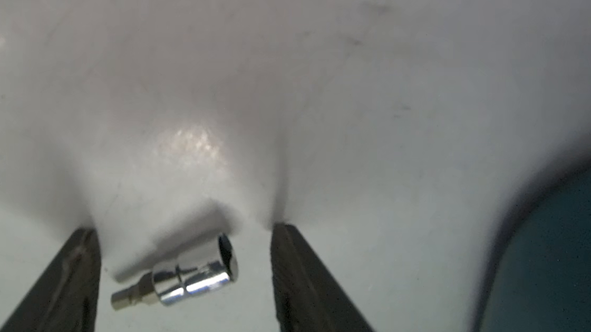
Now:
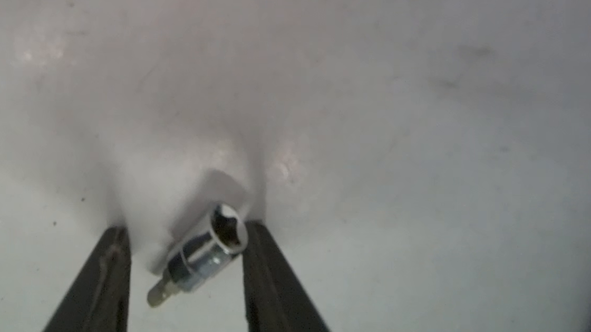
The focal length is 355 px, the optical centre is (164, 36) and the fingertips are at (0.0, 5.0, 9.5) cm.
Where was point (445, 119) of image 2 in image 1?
[353, 77]
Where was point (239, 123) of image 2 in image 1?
[155, 84]
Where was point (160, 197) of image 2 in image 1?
[76, 168]
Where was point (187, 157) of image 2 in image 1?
[103, 122]
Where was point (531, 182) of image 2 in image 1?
[429, 141]
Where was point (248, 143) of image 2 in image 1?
[166, 106]
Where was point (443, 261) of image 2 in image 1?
[356, 222]
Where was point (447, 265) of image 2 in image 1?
[360, 226]
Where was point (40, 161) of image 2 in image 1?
out of view
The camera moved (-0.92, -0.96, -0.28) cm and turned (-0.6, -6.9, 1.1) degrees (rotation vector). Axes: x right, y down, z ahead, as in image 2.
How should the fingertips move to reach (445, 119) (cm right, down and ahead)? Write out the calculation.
Same point in image 1: (353, 77)
Lens distortion: small
Corrected for the turn = (353, 77) rotated by (0.6, 6.9, -1.1) degrees = (412, 72)
Shift in y = 72 - 119 = -47 px
Pixels from centre = 72 - 36 = 36 px
Depth = (focal length * move down - pixels from centre * move ahead) / shift = (355 * (-0.96) - 36 * (-0.28)) / (-47) = (-340.8 - (-10.08)) / (-47) = -330.72 / (-47) = 7.0 cm
Right of the camera = (x - centre x) * depth / focal length = (445 - 164) * 7.0 / 355 = 5.5 cm
Down from the camera = (y - centre y) * depth / focal length = (119 - 36) * 7.0 / 355 = 1.6 cm
Offset = (right, down, depth) - fingertips = (5.5, 1.6, 7.0) - (0.0, 5.0, 9.5) = (5.5, -3.4, -2.5) cm
Between the fingers? no
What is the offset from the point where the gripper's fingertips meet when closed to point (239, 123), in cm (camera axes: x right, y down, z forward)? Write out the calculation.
Same point in image 1: (155, 84)
Lens distortion: small
Corrected for the turn = (155, 84) rotated by (0.6, 6.9, -1.1) degrees = (199, 80)
Shift in y = 80 - 123 = -43 px
Pixels from centre = 80 - 36 = 44 px
Depth = (focal length * move down - pixels from centre * move ahead) / shift = (355 * (-0.96) - 44 * (-0.28)) / (-43) = (-340.8 - (-12.32)) / (-43) = -328.48 / (-43) = 7.6 cm
Right of the camera = (x - centre x) * depth / focal length = (239 - 164) * 7.6 / 355 = 1.6 cm
Down from the camera = (y - centre y) * depth / focal length = (123 - 36) * 7.6 / 355 = 1.9 cm
Offset = (right, down, depth) - fingertips = (1.6, 1.9, 7.6) - (0.0, 5.0, 9.5) = (1.6, -3.1, -1.9) cm
Between the fingers? no
